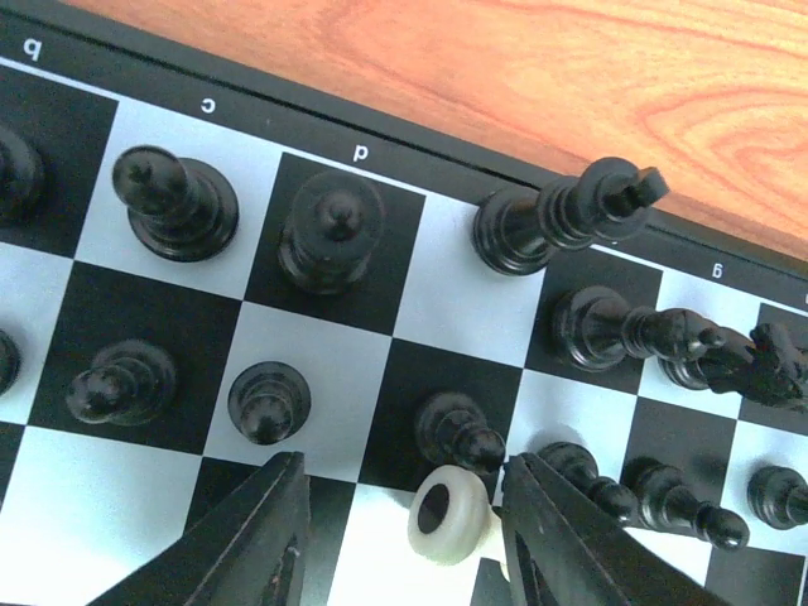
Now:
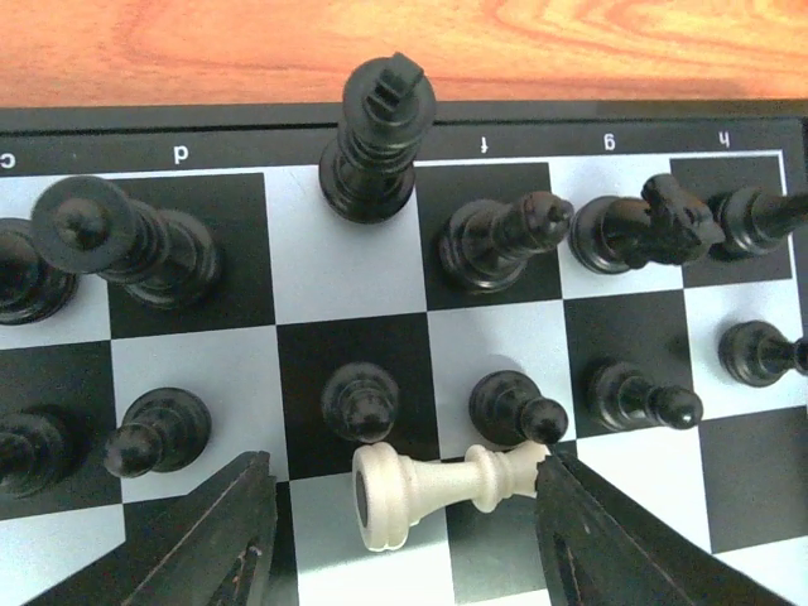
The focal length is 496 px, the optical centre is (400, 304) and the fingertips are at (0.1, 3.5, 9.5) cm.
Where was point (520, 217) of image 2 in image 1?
[669, 327]
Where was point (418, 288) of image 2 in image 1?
[522, 345]
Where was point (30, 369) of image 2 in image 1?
[165, 304]
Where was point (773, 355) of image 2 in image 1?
[801, 505]
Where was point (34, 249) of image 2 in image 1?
[219, 200]
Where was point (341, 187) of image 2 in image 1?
[498, 236]
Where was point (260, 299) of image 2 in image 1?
[386, 309]
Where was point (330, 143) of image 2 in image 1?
[498, 193]
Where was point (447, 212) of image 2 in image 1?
[568, 286]
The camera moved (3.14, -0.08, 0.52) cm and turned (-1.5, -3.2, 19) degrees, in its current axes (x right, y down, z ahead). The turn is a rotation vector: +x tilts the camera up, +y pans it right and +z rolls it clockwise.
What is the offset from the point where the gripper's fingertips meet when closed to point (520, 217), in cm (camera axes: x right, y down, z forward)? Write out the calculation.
Same point in image 1: (669, 327)
Lens distortion: small
Without the rotation = (669, 327) rotated by (1.5, 3.2, -19) degrees = (696, 218)
Parallax in x = 696 − 520 = 176 px
Pixels from centre = 696 − 400 = 296 px
Depth = (focal length × move right − pixels from centre × move ahead) ÷ parallax = (496 × 3.14 − 296 × 0.52) ÷ 176 = (1557.44 − 153.92) ÷ 176 = 1403.52 ÷ 176 = 8.0 cm
Right of the camera = (x − centre x) × depth ÷ focal length = (520 − 400) × 8.0 ÷ 496 = 1.9 cm
Down from the camera = (y − centre y) × depth ÷ focal length = (217 − 304) × 8.0 ÷ 496 = -1.4 cm
Offset = (right, down, depth) − fingertips = (1.9, -1.4, 8.0) − (0.1, 3.5, 9.5) = (1.8, -4.9, -1.5) cm
Would closing now pinch that exact spot? no
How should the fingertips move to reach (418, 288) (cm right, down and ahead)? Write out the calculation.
Same point in image 1: (522, 345)
Lens distortion: small
Without the rotation = (522, 345) rotated by (1.5, 3.2, -19) degrees = (556, 286)
Parallax in x = 556 − 418 = 138 px
Pixels from centre = 556 − 400 = 156 px
Depth = (focal length × move right − pixels from centre × move ahead) ÷ parallax = (496 × 3.14 − 156 × 0.52) ÷ 138 = (1557.44 − 81.12) ÷ 138 = 1476.32 ÷ 138 = 10.7 cm
Right of the camera = (x − centre x) × depth ÷ focal length = (418 − 400) × 10.7 ÷ 496 = 0.4 cm
Down from the camera = (y − centre y) × depth ÷ focal length = (288 − 304) × 10.7 ÷ 496 = -0.3 cm
Offset = (right, down, depth) − fingertips = (0.4, -0.3, 10.7) − (0.1, 3.5, 9.5) = (0.3, -3.8, 1.2) cm
Would closing now pinch that exact spot? no
